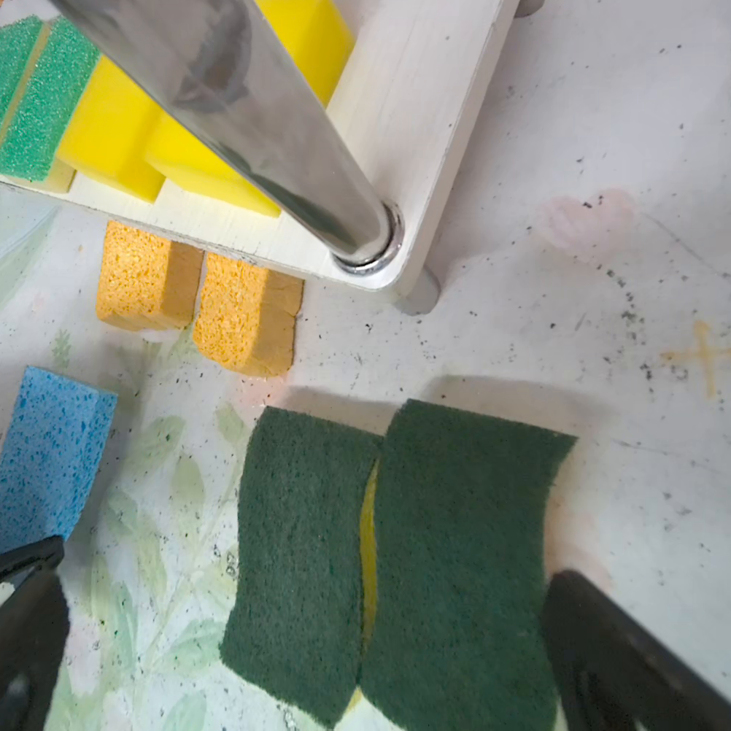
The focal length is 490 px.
Sideways adjustment for the orange sponges near x=141, y=279?
Best guess: 4.0 inches left.
Tell me how far into the scene the orange sponges near x=141, y=279 sits, measured from the camera.
It's about 12.1 inches away.
what sideways move puts the gripper in line with the blue sponge near x=55, y=454?
Looks like 5.6 inches left.
If we only count the gripper's forward direction, how far is the blue sponge near x=55, y=454 from the fingertips?
About 6.3 inches.
